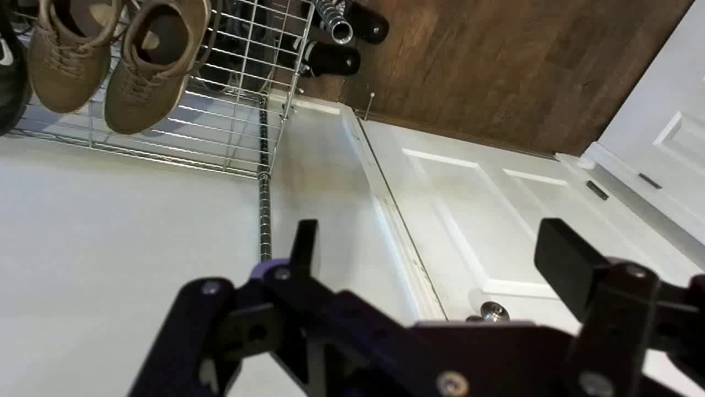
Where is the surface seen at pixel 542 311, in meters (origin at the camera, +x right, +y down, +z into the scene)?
(0.415, 0.247, 0.895)

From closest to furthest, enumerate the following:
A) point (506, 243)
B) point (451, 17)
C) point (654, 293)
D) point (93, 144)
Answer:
point (654, 293), point (93, 144), point (506, 243), point (451, 17)

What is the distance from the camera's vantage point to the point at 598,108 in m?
1.720

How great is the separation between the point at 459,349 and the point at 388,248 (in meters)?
0.800

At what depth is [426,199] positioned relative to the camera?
1.139 meters

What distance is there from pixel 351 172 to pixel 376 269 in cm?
38.7

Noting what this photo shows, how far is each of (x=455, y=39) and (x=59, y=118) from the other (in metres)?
1.188

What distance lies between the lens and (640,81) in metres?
1.696

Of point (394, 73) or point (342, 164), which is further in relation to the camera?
point (394, 73)

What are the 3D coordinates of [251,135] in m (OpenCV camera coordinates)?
(-0.267, -0.169, 1.052)

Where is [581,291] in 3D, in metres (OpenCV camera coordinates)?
(0.074, 0.030, 0.131)

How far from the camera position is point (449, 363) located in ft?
0.249

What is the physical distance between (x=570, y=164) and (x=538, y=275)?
1054 millimetres

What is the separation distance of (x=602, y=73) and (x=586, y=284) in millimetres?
1823

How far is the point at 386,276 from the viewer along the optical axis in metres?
0.807

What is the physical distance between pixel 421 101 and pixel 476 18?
33.4cm

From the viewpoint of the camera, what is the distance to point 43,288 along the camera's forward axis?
1.768 feet

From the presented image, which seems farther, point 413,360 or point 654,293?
point 654,293

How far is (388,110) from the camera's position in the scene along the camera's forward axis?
1.535m

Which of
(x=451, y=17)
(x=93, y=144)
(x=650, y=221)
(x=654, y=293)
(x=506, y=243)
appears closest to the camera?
(x=654, y=293)

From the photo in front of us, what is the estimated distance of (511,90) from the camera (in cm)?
158.1

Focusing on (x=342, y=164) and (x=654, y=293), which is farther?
(x=342, y=164)

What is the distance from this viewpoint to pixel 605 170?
1863 mm
